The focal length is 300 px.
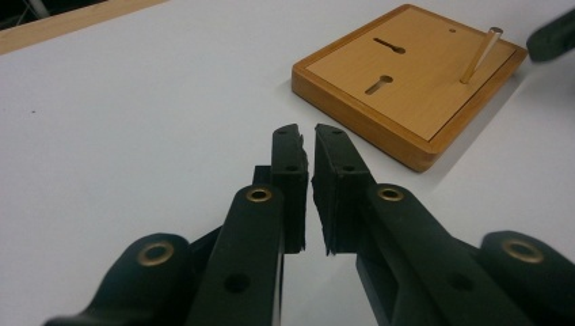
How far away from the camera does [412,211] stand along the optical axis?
7.1 cm

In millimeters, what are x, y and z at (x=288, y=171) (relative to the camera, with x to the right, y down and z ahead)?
(0, 2, 85)

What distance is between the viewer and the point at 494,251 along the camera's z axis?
2.39 inches

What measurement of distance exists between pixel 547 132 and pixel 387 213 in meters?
0.23

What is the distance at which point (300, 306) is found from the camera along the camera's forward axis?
138 mm

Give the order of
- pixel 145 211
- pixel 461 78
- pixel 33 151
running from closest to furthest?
pixel 145 211, pixel 33 151, pixel 461 78

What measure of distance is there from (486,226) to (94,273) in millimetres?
211

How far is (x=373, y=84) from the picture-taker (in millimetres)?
212

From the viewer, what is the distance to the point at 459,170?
0.632 feet

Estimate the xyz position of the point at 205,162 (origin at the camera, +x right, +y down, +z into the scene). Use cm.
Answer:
(-5.3, -0.1, 18.9)

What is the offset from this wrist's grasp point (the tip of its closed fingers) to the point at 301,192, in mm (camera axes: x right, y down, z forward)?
(-1, 13, -23)

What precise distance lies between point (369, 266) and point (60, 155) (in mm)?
205

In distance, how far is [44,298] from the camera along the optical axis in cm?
13.5

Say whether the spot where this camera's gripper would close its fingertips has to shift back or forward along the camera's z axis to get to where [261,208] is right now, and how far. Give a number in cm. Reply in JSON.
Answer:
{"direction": "back", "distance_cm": 3.5}

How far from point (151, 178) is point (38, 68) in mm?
167

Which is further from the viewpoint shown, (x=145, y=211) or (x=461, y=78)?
(x=461, y=78)

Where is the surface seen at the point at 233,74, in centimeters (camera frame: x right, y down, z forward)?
(-4.6, -7.6, 25.0)

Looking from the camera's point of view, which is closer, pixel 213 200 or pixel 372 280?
pixel 372 280

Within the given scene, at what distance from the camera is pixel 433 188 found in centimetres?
18.3

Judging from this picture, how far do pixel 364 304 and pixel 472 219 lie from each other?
8.5 centimetres

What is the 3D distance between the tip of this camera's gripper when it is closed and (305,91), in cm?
12.5

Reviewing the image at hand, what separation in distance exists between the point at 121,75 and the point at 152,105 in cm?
5.1

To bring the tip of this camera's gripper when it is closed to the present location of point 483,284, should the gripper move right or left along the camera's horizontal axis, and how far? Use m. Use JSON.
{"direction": "right", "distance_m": 0.030}

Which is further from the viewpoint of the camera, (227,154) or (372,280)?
(227,154)

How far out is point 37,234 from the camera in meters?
0.15

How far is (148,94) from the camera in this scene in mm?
229

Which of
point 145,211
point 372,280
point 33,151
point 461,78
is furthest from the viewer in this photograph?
point 461,78
